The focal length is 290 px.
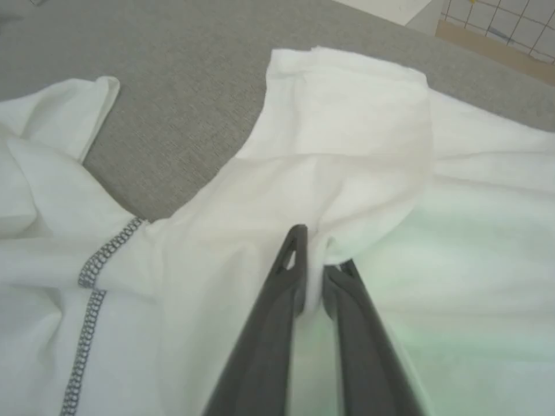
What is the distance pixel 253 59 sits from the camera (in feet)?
0.668

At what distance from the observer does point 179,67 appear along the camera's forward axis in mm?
213

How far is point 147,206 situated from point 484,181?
0.582 feet

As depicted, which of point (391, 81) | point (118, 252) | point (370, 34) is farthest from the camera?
point (370, 34)

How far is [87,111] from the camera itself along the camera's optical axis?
207 millimetres

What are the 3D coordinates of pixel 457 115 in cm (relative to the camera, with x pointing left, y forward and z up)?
(-10.3, 15.3, 5.3)

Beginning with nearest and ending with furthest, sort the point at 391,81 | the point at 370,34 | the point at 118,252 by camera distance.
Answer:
the point at 118,252 < the point at 391,81 < the point at 370,34

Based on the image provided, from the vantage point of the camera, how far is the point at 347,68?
0.558 feet

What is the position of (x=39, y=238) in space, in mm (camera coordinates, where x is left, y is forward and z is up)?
(125, 157, -16)

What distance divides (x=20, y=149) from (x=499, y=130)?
0.946 ft

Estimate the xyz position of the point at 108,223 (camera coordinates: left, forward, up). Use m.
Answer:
(0.089, 0.158, -0.008)

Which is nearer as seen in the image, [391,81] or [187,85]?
[391,81]

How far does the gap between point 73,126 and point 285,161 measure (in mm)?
159

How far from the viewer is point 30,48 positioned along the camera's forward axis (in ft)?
0.887

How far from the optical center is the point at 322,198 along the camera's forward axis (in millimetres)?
123

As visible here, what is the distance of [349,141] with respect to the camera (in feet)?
0.495

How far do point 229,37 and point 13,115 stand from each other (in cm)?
16.6

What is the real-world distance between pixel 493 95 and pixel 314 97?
11.1 centimetres

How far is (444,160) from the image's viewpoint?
5.59 inches

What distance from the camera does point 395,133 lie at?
15.1cm

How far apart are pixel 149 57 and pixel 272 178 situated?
16.6 centimetres

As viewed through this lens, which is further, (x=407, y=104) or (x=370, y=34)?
(x=370, y=34)

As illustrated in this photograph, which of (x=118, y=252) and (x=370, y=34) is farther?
(x=370, y=34)
